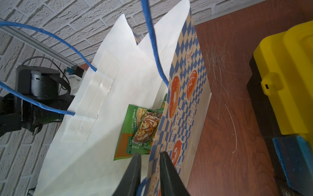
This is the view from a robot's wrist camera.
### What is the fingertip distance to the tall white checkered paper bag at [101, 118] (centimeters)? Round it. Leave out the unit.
16

